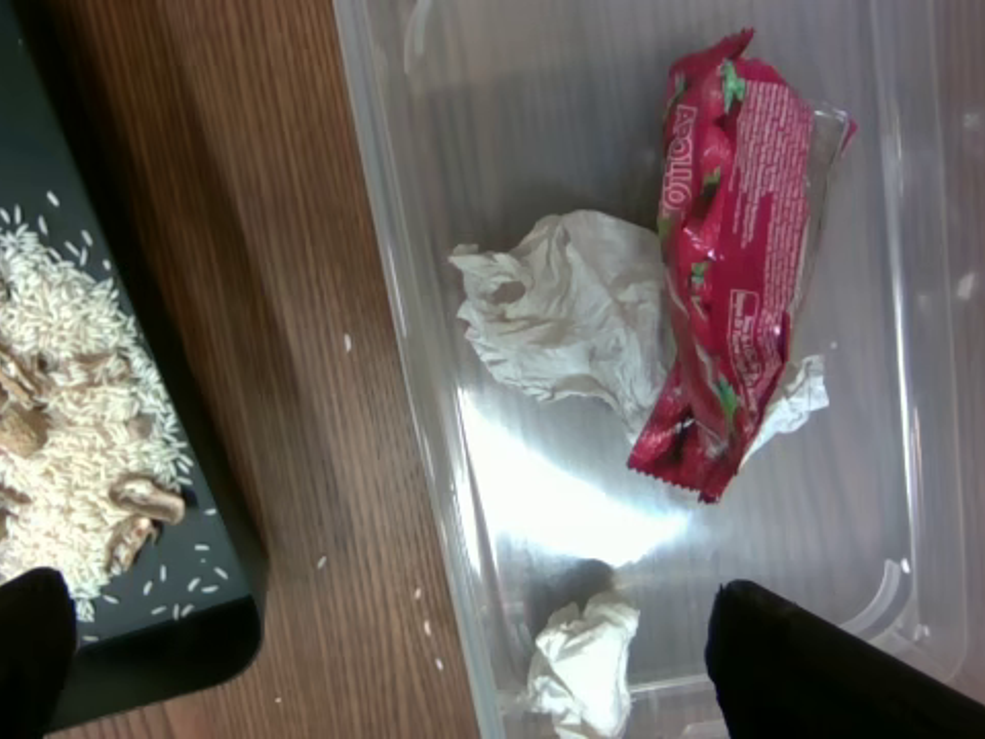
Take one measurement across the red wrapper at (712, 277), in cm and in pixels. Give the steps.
Physical span ~ 12.6 cm
Edge pixels: (656, 476), (771, 69)
Span in pixels = sqrt((771 - 656)**2 + (476 - 69)**2) = 423 px
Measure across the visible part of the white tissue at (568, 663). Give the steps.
Physical span ~ 3.4 cm
Edge pixels: (532, 660), (626, 668)
Span in pixels = sqrt((626 - 532)**2 + (668 - 660)**2) = 94 px
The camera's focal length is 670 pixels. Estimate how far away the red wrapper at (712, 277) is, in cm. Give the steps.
Distance = focal length * physical span / span in pixels = 670 * 12.6 / 423 = 20.0 cm
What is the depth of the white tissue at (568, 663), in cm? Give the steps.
Distance = focal length * physical span / span in pixels = 670 * 3.4 / 94 = 24.2 cm
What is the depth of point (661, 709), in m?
0.27
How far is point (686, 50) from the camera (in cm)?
22.8
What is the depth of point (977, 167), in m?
0.23
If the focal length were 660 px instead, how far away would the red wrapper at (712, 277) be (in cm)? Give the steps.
Distance = focal length * physical span / span in pixels = 660 * 12.6 / 423 = 19.7 cm
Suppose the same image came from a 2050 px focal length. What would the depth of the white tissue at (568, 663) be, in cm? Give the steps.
Distance = focal length * physical span / span in pixels = 2050 * 3.4 / 94 = 74.1 cm
